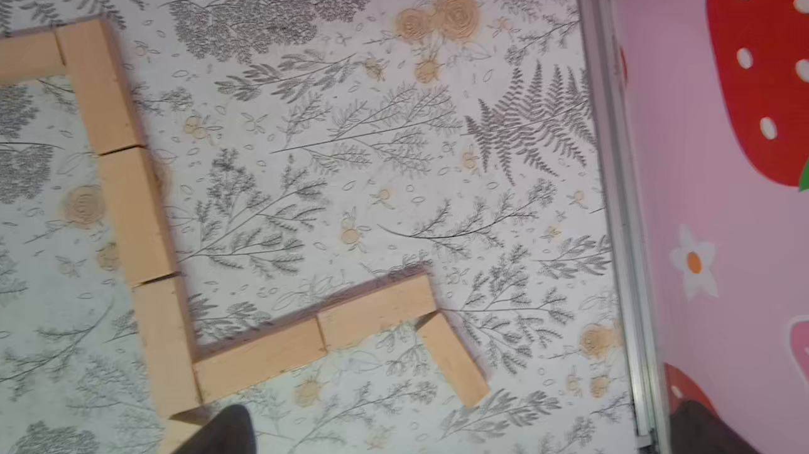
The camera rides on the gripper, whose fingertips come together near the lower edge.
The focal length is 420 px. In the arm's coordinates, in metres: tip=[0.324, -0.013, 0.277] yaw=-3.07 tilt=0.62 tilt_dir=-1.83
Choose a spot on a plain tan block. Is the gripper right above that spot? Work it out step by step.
Plain tan block: at (125, 168)
Spot straight below the gripper: (392, 296)
Offset right in the image ≈ -0.194 m
Offset up in the image ≈ 0.088 m
Image right, in the arm's axes = (cos(yaw), sin(yaw)) = (cos(-3.07), sin(-3.07)) = (-0.997, -0.072)
Image up, in the arm's axes = (-sin(yaw), cos(yaw)) = (0.072, -0.997)
Move = offset right × image right + offset up × image up = -0.194 × (-0.997, -0.072) + 0.088 × (0.072, -0.997) = (0.200, -0.074) m
Target = tip + move = (0.324, -0.013) + (0.200, -0.074) = (0.524, -0.087) m
Distance to move = √(0.200² + (-0.074)²) = 0.213 m
Lined up (within 0.02 m)? 0.213 ≥ 0.02, so no
